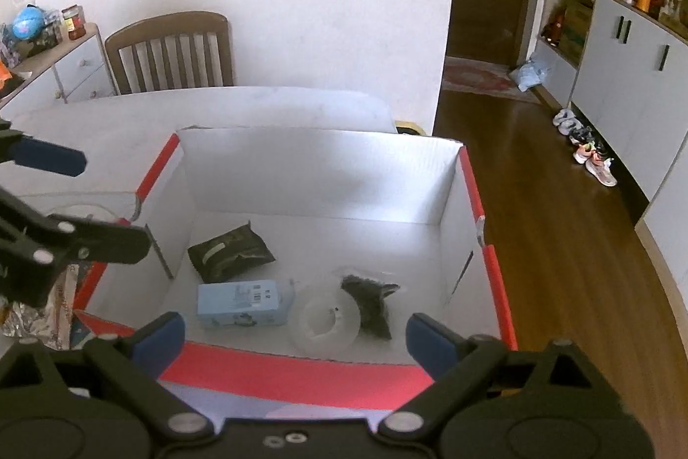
### Does the light blue carton at (239, 304) come in wider than 1 inch?
Yes.

### As the camera sees it, how much left or right, up or down, and forward or back does the dark green packet at (229, 252) need to travel to get to the light blue carton at (239, 304)?
1 inch to the right; 2 inches down; 2 inches back.

